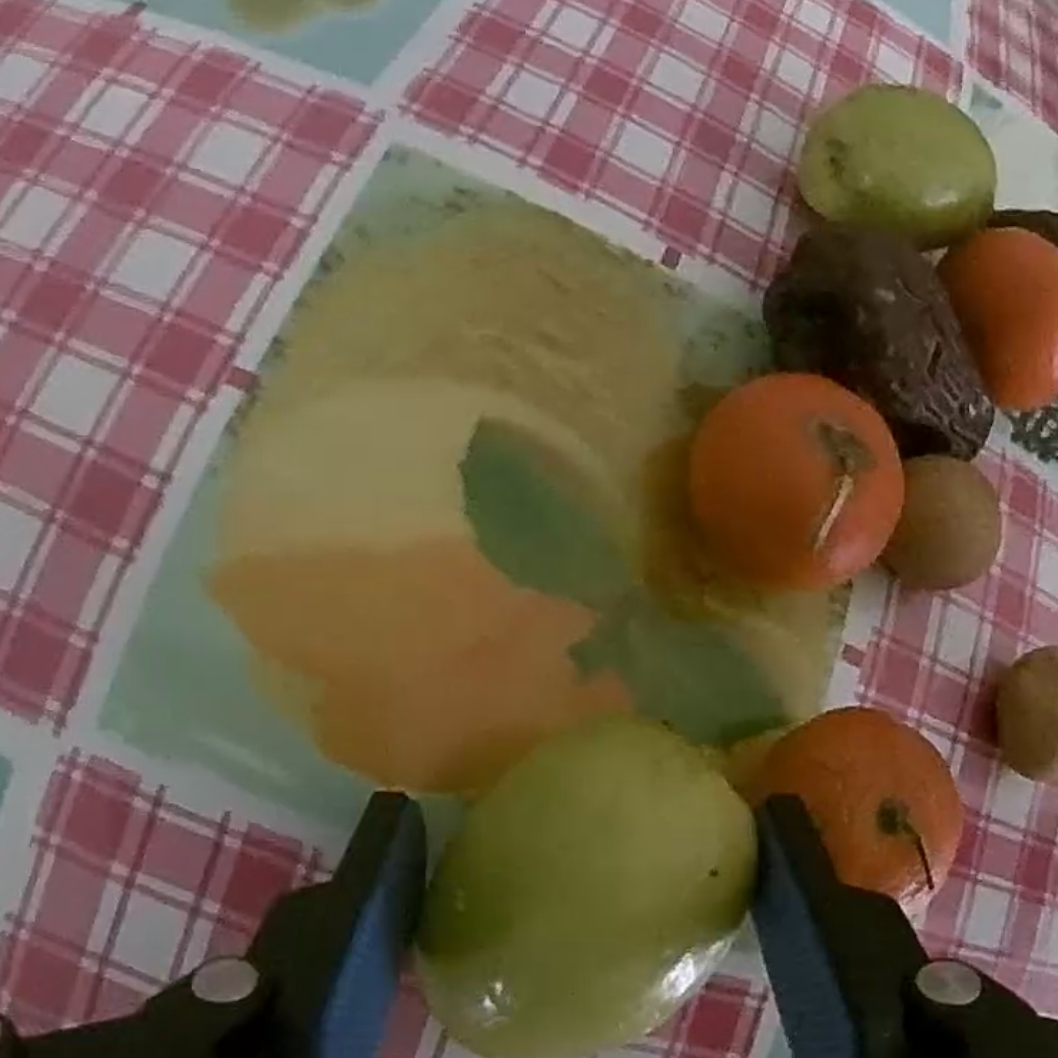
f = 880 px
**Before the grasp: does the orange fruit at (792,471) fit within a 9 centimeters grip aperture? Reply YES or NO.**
YES

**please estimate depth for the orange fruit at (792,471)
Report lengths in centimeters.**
The depth is 12.7 centimeters.

